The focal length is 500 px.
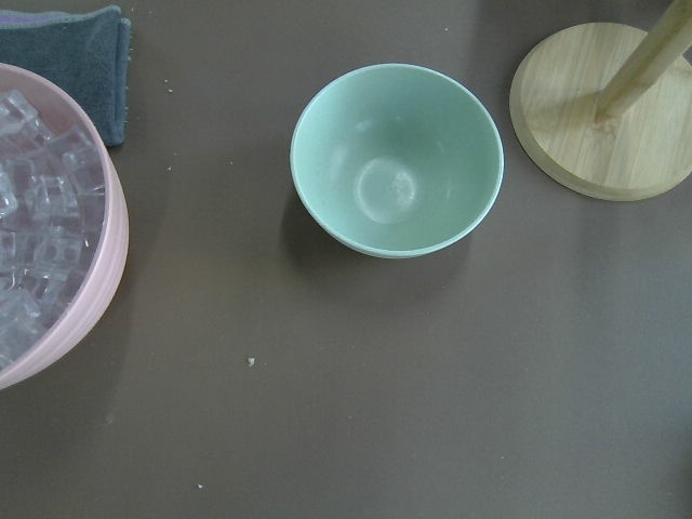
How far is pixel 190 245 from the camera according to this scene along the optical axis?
0.359 meters

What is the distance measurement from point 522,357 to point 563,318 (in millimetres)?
41

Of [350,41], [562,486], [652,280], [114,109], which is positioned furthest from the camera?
[350,41]

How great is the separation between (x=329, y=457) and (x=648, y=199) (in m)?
0.294

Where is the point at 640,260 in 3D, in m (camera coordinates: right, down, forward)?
(0.209, 0.002, 0.355)

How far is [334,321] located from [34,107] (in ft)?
0.760

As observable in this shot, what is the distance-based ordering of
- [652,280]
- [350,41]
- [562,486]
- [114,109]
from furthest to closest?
[350,41] > [114,109] > [652,280] > [562,486]

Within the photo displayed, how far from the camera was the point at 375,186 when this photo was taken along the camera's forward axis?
359 mm

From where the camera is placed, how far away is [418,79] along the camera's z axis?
0.337 metres

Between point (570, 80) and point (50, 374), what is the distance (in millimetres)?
430

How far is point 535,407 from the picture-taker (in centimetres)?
32.8

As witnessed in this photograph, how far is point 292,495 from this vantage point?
0.313 m

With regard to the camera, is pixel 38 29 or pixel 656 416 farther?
pixel 38 29

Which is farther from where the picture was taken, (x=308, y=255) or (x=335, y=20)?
(x=335, y=20)

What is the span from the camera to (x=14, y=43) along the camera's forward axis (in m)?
0.394

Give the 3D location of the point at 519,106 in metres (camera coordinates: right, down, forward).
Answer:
(0.131, -0.115, 0.379)

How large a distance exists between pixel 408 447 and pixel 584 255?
0.182 metres

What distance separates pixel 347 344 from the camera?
34.0 centimetres

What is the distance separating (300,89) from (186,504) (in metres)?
0.306

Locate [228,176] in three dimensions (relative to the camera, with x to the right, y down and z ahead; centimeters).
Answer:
(-8.9, -6.1, 37.4)

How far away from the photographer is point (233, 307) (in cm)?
34.6

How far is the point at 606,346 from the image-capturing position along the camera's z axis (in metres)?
0.339

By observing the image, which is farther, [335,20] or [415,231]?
[335,20]
